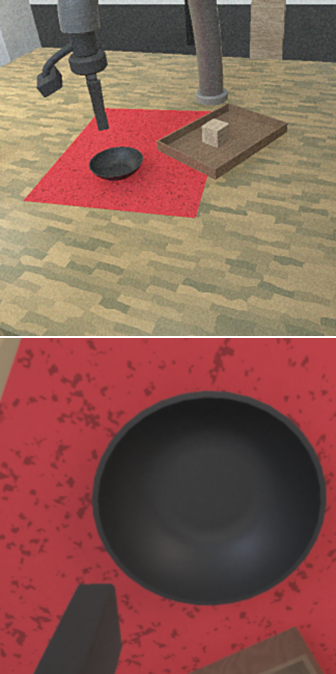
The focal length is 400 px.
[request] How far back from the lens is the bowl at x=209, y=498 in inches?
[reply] 8.9 inches
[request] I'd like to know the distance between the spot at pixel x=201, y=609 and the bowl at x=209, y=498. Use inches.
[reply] 3.1 inches
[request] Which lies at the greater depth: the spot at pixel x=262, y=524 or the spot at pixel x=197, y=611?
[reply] the spot at pixel x=197, y=611
